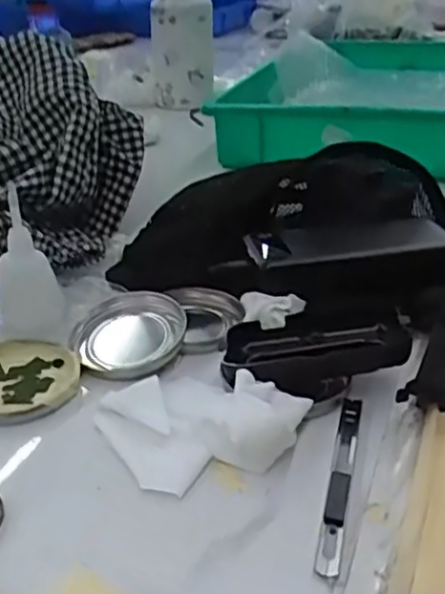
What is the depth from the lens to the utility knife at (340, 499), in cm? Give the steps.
Opposite edges: (351, 398), (325, 578)
Real span parallel to the image plane ≈ 9.2 cm
Apparent span = √((351 − 325)² + (578 − 398)²) = 182 px
Focal length ≈ 690 px
Depth = focal length × real span ÷ apparent span = 690 × 9.2 ÷ 182 = 34.9 cm
